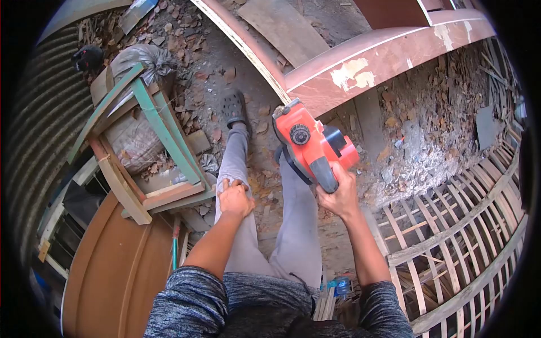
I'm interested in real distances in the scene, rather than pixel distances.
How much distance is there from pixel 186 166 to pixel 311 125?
59.0 centimetres

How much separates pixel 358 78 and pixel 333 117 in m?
0.514

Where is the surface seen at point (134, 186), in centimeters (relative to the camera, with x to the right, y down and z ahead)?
(-78.8, 8.7, 78.4)

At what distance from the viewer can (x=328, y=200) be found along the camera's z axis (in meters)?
0.333

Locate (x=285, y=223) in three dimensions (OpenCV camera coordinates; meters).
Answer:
(0.058, 0.188, 0.598)

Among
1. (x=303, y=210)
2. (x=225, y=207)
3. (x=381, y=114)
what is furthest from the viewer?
(x=381, y=114)

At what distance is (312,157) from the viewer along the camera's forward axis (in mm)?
348

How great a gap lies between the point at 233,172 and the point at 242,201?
0.161 metres

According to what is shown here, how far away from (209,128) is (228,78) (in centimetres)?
29.5

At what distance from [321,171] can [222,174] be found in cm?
40.5

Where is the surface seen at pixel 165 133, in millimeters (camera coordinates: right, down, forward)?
(-426, -155, 612)

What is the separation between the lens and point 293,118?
35.3cm

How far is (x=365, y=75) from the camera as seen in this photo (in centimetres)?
32.1

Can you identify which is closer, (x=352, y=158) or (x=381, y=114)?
(x=352, y=158)

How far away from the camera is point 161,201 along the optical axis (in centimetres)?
80.6

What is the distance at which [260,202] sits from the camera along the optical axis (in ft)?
4.270

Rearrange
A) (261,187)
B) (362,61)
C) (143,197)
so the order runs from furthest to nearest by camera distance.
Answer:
(261,187) > (143,197) > (362,61)

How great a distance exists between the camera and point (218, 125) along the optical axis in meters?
0.887

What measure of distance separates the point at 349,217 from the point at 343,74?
32.1cm

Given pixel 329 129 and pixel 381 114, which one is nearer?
pixel 329 129

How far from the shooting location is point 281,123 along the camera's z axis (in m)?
0.372

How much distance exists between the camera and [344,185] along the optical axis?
0.316 meters

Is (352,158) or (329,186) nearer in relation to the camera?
(329,186)
